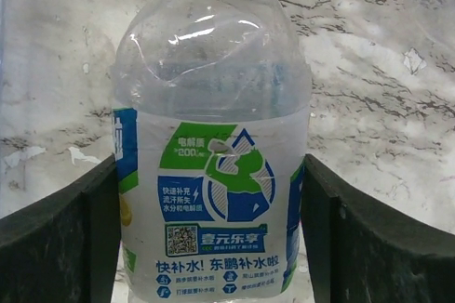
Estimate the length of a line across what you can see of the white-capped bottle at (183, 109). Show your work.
Real size ≈ 5.9 cm
Edge pixels: (113, 109), (308, 109)
Apparent size = 308 - 113 = 195 px
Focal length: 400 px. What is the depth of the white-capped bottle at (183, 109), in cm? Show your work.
Depth = focal length · real size / apparent size = 400 · 5.9 / 195 = 12.1 cm
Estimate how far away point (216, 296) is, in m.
0.126
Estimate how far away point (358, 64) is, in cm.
17.6
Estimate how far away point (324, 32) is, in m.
0.170
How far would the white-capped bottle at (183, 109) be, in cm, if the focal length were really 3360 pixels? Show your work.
Depth = focal length · real size / apparent size = 3360 · 5.9 / 195 = 101.7 cm
